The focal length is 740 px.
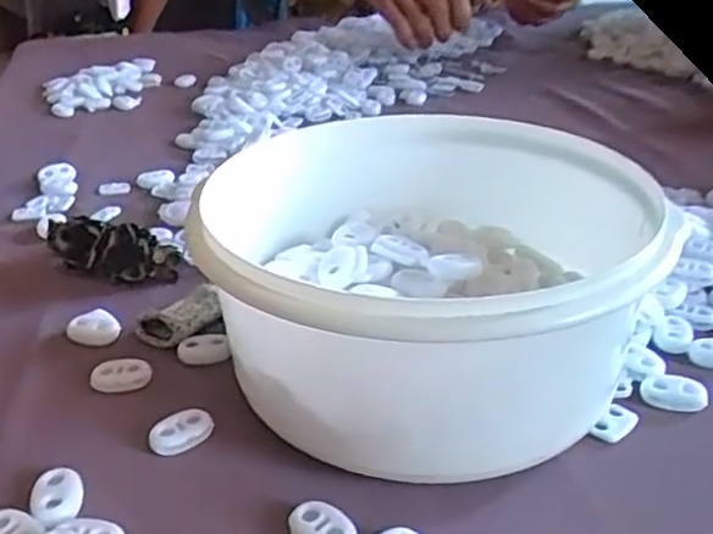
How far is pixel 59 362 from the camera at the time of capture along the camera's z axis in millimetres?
304

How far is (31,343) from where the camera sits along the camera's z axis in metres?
0.315

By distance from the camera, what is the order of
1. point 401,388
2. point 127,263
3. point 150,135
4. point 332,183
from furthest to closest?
1. point 150,135
2. point 127,263
3. point 332,183
4. point 401,388

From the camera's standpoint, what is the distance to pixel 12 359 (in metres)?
0.306

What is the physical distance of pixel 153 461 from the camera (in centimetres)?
25.4

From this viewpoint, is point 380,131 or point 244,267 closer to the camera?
point 244,267

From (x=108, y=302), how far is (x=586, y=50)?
0.525 meters

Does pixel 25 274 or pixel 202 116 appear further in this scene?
pixel 202 116

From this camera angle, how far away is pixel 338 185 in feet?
1.029

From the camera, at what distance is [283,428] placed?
0.813 ft

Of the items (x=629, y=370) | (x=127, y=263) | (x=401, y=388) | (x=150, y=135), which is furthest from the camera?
(x=150, y=135)

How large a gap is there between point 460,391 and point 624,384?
0.099 metres

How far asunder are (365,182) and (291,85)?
301 mm

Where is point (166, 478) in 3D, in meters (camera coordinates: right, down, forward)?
(-0.063, 0.070, 0.246)

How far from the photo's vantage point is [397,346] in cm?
19.3

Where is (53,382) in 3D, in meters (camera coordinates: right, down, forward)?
(-0.120, 0.046, 0.293)

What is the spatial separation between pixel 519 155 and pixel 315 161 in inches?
3.39

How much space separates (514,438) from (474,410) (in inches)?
0.83

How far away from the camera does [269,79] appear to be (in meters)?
0.608

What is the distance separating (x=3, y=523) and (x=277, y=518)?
83 millimetres

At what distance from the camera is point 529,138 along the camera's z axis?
1.003ft

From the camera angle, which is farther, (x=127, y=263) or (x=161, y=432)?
(x=127, y=263)

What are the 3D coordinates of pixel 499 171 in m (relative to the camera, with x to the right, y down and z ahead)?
(0.062, -0.042, 0.321)
